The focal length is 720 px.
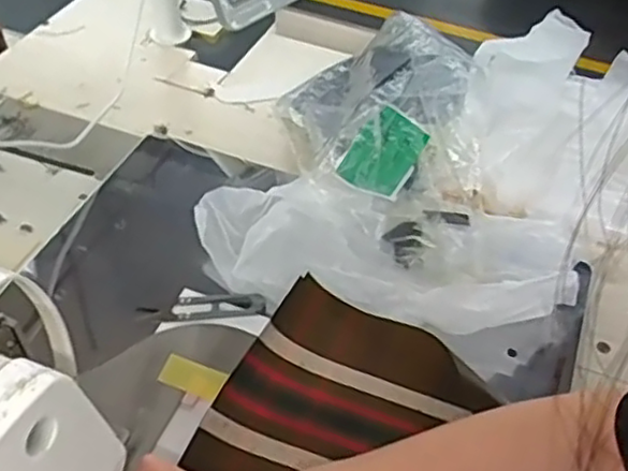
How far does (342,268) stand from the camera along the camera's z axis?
1.930 feet

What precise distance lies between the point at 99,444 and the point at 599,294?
48.7cm

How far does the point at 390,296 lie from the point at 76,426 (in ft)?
1.093

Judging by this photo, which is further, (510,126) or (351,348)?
(510,126)

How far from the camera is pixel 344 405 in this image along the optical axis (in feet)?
1.751

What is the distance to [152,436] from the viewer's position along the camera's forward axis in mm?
519

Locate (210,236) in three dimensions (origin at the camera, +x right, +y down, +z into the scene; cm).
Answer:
(-8.6, 0.1, 61.4)

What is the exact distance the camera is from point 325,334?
1.838 ft

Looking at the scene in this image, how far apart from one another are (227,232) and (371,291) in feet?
0.443

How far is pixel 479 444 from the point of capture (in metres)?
0.441

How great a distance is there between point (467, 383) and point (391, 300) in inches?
3.50

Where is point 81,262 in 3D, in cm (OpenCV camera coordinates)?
(-20.1, 2.3, 64.5)

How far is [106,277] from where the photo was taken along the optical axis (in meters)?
0.652

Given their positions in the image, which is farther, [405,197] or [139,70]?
[139,70]

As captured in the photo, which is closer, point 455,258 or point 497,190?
point 455,258

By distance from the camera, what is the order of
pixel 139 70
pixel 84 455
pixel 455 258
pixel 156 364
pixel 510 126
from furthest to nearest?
1. pixel 139 70
2. pixel 510 126
3. pixel 455 258
4. pixel 156 364
5. pixel 84 455

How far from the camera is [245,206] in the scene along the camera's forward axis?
2.049ft

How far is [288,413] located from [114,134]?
0.377 meters

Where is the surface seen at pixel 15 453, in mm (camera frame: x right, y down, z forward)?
(-100, 73, 252)

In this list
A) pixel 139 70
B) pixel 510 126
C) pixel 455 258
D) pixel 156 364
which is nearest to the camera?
pixel 156 364

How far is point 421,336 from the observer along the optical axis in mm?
567

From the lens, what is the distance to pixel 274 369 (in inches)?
21.16

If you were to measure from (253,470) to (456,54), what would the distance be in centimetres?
40.3
